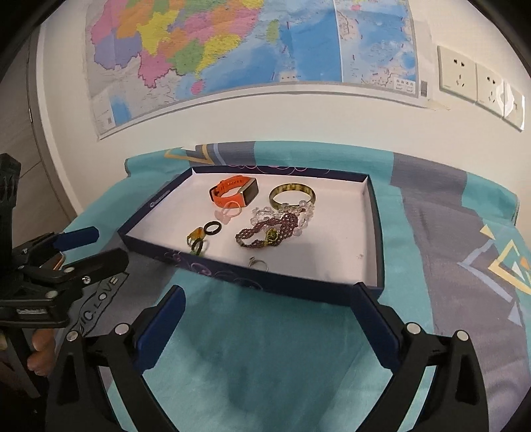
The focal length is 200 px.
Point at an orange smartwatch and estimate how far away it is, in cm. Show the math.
Position in the image: (248, 185)
Edge pixels: (209, 192), (258, 190)
Size in pixels = √((258 − 209)² + (192 − 190)²) = 49 px
True size ≈ 7.1 cm
Depth = focal length × true size ÷ size in pixels = 200 × 7.1 ÷ 49 = 29.0 cm
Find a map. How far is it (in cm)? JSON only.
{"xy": [135, 83], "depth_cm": 33.8}
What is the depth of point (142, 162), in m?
0.466
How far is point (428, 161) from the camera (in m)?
0.263
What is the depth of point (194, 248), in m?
0.215
